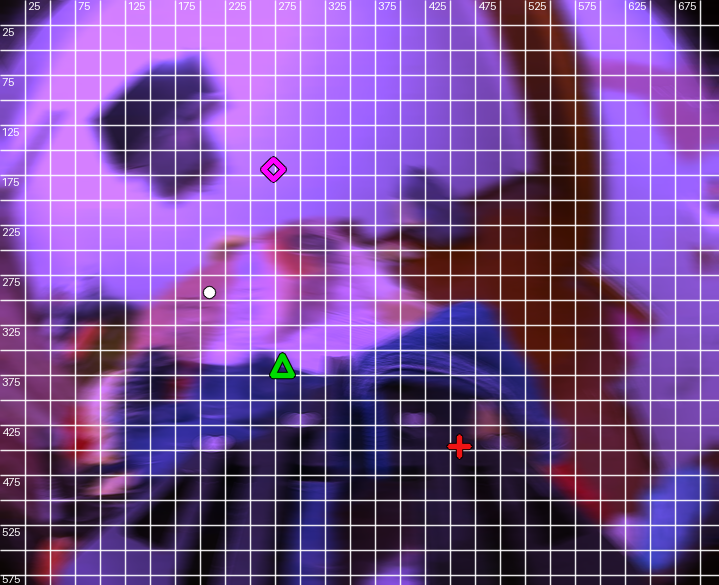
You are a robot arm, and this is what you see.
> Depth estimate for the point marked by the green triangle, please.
415 millimetres
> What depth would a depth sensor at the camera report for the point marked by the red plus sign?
66 millimetres
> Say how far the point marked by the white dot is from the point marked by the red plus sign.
891 millimetres
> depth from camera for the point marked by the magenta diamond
1360 millimetres
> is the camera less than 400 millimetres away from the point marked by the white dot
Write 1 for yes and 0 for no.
0
